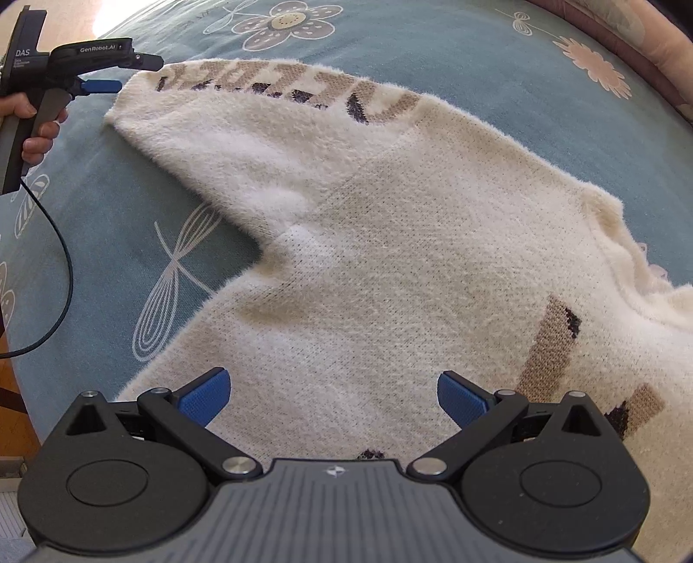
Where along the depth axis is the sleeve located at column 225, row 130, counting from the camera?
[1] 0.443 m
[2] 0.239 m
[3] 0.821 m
2
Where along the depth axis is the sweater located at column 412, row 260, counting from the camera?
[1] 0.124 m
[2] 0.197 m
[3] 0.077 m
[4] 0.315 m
2
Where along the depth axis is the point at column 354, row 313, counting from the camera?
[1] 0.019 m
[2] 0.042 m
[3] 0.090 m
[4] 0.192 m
4
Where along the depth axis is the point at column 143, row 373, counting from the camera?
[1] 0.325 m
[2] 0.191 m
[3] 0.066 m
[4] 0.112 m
2
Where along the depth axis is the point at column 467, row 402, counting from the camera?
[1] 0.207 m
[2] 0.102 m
2
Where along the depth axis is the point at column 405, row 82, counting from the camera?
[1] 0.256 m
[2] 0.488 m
1
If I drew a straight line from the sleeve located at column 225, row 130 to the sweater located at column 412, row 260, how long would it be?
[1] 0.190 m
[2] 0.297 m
1
